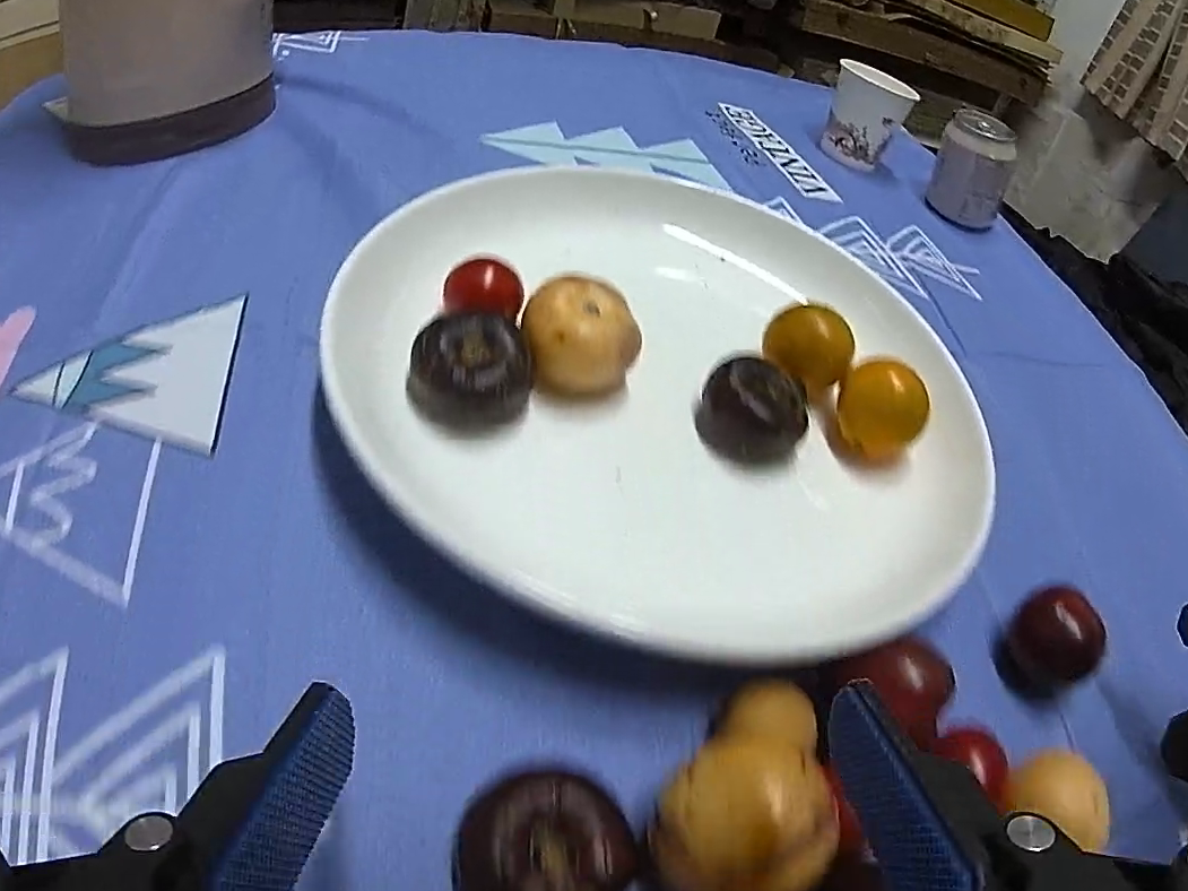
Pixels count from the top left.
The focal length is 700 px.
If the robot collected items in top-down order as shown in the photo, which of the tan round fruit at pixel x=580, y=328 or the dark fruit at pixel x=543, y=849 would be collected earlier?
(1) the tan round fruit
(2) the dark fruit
(1)

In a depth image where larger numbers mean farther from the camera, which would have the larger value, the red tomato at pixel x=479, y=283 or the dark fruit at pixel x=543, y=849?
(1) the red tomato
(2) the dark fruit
(1)

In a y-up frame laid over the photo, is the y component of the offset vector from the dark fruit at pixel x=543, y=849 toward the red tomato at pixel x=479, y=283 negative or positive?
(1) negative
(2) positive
(2)

